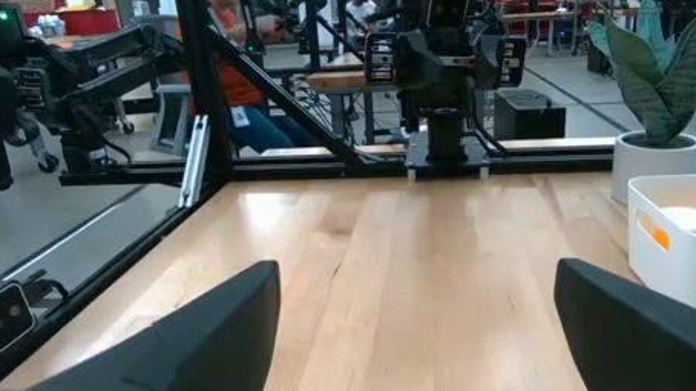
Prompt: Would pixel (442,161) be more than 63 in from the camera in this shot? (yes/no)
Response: no

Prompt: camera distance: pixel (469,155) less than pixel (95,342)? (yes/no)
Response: no

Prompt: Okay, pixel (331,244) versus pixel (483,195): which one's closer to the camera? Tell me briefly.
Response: Pixel (331,244), it seems.

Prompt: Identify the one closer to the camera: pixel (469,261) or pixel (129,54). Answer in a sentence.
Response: That's pixel (469,261).

